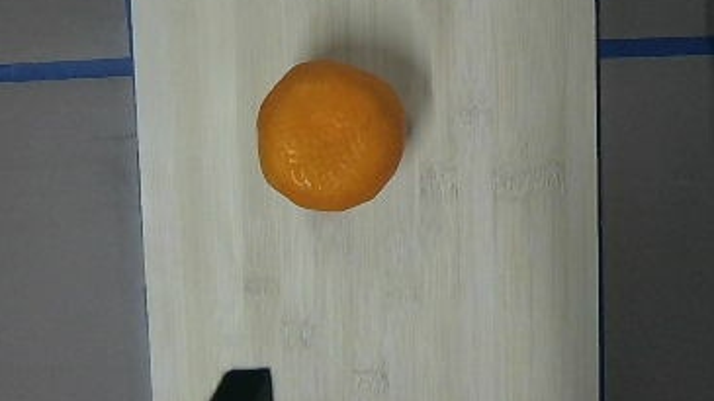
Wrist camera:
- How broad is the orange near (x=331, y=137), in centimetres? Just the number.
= 6.8
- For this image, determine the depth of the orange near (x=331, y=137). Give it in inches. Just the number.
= 16.1
